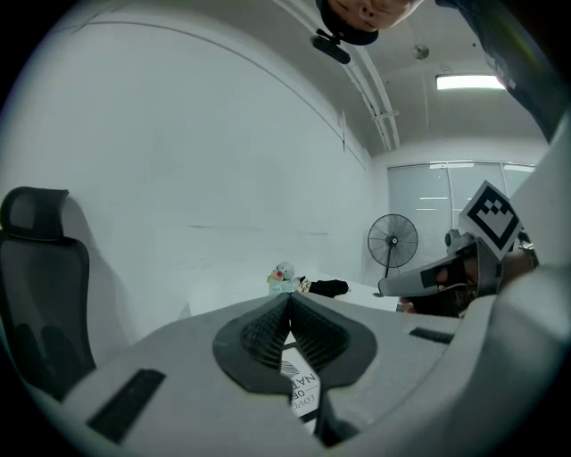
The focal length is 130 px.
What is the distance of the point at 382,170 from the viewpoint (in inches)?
78.82

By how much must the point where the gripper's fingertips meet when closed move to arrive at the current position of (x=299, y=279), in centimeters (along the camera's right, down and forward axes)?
(7.4, 25.1, 62.5)

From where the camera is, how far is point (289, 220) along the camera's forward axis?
2.627 feet

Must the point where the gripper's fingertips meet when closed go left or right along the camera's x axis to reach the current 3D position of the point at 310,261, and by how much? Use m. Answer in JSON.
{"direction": "right", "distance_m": 0.182}

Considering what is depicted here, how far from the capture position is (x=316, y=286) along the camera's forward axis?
2.109 feet

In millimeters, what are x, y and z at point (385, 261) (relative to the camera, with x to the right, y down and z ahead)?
(1512, 519, 1715)

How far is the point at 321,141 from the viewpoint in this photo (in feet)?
3.33

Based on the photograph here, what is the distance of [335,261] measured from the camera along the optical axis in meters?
1.20

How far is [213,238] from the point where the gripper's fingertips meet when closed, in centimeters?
50.5

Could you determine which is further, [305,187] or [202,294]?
[305,187]

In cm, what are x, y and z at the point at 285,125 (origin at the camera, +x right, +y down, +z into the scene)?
(0.1, -64.1, 73.8)

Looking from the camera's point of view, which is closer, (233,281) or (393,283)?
(393,283)

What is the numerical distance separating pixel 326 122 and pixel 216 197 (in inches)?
48.66

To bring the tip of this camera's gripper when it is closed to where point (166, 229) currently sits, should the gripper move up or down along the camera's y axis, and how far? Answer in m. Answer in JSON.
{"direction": "up", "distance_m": 0.041}

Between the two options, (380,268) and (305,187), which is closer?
(305,187)

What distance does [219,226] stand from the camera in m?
0.53

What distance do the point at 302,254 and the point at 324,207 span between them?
0.43 metres

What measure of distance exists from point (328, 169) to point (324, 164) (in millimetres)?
77

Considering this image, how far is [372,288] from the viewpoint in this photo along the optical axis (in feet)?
2.28

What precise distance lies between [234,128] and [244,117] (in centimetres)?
10.5

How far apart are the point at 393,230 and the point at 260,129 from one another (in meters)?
2.11

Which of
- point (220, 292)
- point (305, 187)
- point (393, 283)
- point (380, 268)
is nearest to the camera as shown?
point (393, 283)

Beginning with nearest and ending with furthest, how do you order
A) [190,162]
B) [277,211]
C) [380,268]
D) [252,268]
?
[190,162] → [252,268] → [277,211] → [380,268]

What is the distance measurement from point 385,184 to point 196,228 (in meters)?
2.67

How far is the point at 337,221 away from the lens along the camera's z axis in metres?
1.21

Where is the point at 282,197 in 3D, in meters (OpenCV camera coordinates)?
(-0.014, -0.164, 0.754)

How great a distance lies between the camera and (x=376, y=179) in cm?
208.4
